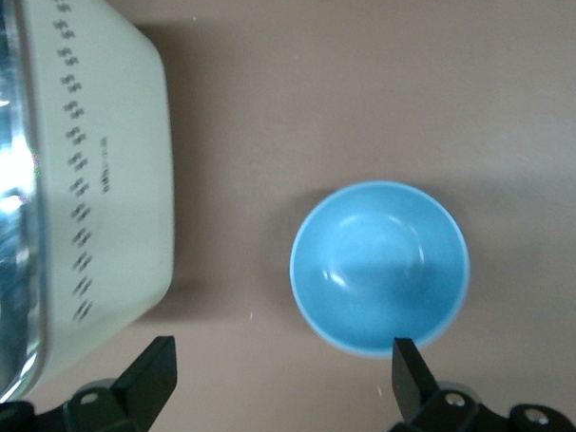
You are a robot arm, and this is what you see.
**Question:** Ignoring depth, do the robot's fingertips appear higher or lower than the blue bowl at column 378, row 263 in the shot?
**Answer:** Lower.

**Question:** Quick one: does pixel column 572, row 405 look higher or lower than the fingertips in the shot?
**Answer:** Lower.

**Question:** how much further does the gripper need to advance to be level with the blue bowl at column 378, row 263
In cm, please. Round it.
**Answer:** 15 centimetres.

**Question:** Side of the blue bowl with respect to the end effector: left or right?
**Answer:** Right.

